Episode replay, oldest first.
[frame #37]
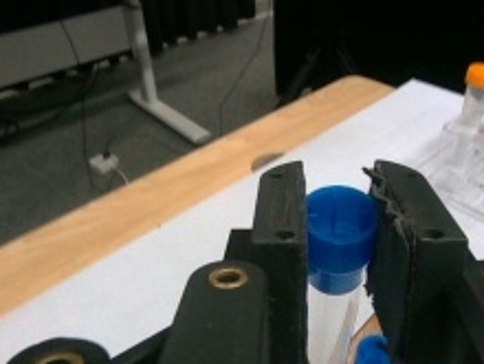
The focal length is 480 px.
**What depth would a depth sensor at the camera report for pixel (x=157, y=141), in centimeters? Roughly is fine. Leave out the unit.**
173

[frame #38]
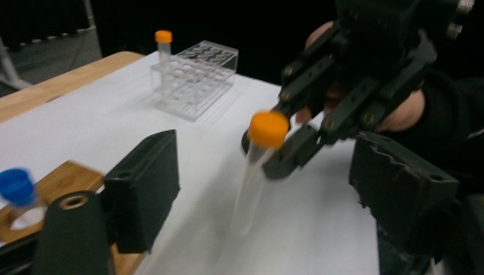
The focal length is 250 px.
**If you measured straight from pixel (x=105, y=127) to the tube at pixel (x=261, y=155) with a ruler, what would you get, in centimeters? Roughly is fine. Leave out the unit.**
30

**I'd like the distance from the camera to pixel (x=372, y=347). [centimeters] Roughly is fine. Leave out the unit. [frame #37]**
16

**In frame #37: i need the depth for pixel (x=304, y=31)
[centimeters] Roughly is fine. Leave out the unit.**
151

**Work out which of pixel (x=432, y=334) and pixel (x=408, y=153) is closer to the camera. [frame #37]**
pixel (x=432, y=334)

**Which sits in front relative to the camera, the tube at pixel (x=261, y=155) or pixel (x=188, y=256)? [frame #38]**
tube at pixel (x=261, y=155)

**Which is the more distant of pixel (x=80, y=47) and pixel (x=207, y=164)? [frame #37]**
pixel (x=80, y=47)

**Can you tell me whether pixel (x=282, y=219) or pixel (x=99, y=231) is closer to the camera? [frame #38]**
pixel (x=99, y=231)

